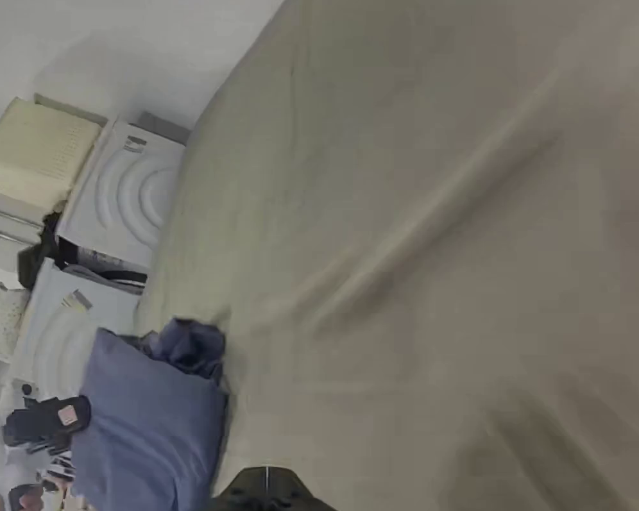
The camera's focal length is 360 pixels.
What distance separates the spot at pixel (195, 318) from the camera?

37.3 centimeters.

distance the spot at pixel (385, 146) and the spot at pixel (225, 265)

About 21.4 centimeters apart.

Identify the one closer to the camera: the spot at pixel (8, 315) or the spot at pixel (255, 322).

It's the spot at pixel (255, 322).

Find out if the spot at pixel (225, 265) is farther than 70 centimeters from the camera

No.

The spot at pixel (403, 90) — depth?

I'd estimate 18.1 centimeters.

Tell me how far into the scene the spot at pixel (385, 146) sits, measured from the camera.

Depth: 17.8 centimeters.

how far apart the spot at pixel (362, 305) and the spot at pixel (403, 90)

Around 11.5 centimeters, point to point.

